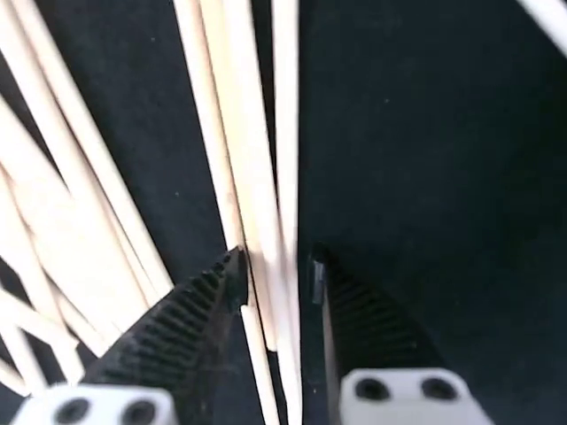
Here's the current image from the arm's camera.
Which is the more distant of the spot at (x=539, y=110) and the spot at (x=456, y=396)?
The spot at (x=539, y=110).
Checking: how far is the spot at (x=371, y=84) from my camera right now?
About 0.102 metres from the camera.
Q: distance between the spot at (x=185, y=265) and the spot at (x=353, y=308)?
About 0.057 metres apart.
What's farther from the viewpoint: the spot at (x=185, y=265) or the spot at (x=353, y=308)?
The spot at (x=185, y=265) is further away.
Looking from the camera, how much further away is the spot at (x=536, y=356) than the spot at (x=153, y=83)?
0.040 metres behind.
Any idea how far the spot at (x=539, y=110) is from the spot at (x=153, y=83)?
It's about 0.098 metres.
